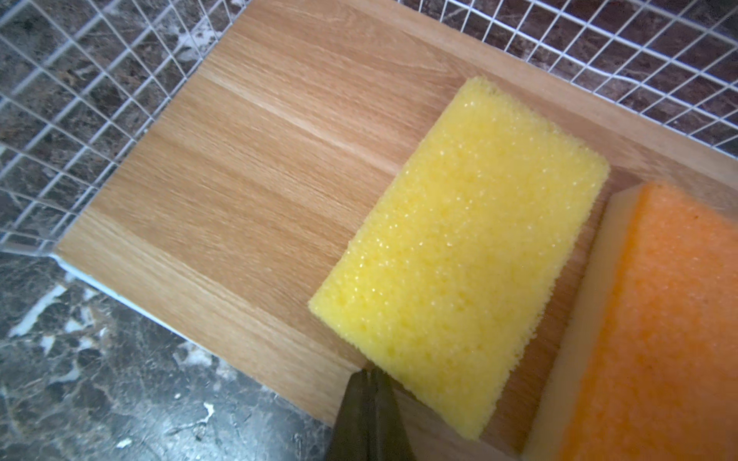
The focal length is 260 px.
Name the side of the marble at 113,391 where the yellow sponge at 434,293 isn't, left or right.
Left
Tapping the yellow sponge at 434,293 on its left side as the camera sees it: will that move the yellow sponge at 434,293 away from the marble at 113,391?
Yes
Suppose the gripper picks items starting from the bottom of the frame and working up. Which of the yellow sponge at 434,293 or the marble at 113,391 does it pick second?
The yellow sponge
